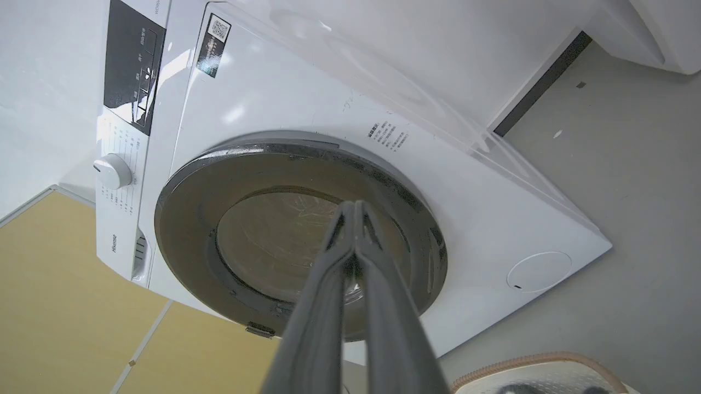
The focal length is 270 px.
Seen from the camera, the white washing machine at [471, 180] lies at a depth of 37.9cm.
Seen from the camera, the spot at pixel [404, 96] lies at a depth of 45.0cm.
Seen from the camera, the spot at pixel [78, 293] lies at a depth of 88.3cm.
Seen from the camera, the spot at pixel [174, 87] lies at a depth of 33.7cm.
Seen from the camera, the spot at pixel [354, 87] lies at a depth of 31.7cm.
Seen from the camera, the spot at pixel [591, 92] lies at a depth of 63.4cm.
